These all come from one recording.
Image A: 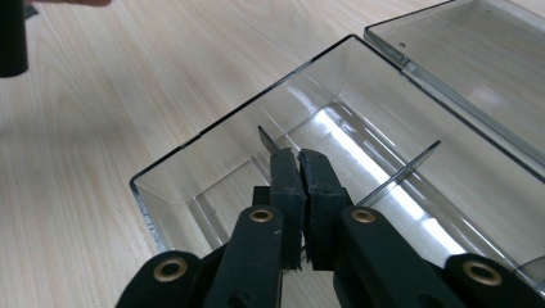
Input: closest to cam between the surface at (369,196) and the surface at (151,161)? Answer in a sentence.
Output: Out of the surface at (369,196) and the surface at (151,161), closest to the camera is the surface at (369,196).
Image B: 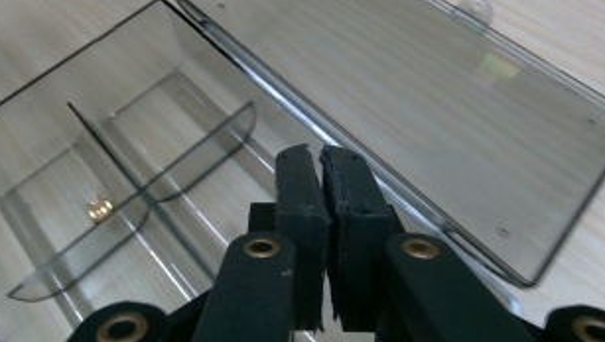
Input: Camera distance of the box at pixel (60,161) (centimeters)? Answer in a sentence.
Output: The camera is separated from the box at pixel (60,161) by 19.9cm.
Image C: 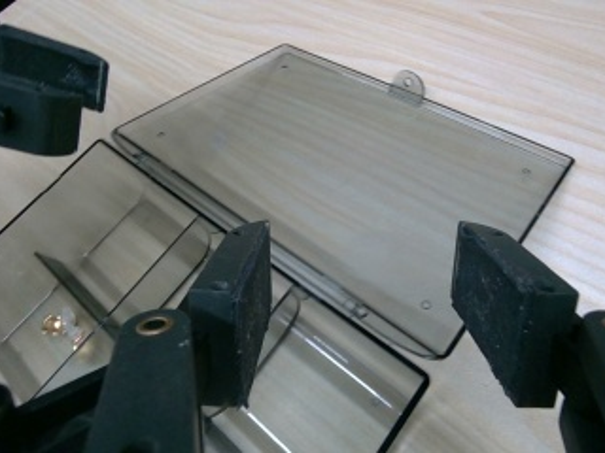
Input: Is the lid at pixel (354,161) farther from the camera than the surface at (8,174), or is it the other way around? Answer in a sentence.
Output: Ranking the lid at pixel (354,161) and the surface at (8,174) by depth, the farther comes out as the surface at (8,174).
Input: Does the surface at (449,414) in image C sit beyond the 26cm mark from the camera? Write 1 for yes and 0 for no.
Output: 0
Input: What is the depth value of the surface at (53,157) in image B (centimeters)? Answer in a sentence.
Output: Looking through the camera, the surface at (53,157) in image B is about 20.0cm away.
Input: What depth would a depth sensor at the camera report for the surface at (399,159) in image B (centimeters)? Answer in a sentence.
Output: The surface at (399,159) in image B is at a depth of 19.7cm.
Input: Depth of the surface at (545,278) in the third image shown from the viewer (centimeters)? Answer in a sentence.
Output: The surface at (545,278) in the third image shown lies at roughly 7.1cm from the camera.
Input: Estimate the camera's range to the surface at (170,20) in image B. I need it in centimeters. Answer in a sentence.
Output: The scene depth at the surface at (170,20) in image B is 19.2cm.
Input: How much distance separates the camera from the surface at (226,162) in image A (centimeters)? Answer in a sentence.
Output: The surface at (226,162) in image A has a depth from the camera of 15.0cm.
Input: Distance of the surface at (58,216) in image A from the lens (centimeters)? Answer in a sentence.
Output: The camera is separated from the surface at (58,216) in image A by 16.5cm.
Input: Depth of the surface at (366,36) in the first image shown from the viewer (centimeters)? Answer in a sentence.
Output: The range from the camera to the surface at (366,36) in the first image shown is 13.1cm.
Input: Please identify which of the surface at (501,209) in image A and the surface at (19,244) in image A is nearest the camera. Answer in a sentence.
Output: When the surface at (501,209) in image A and the surface at (19,244) in image A are compared by distance to the camera, the closer is the surface at (501,209) in image A.
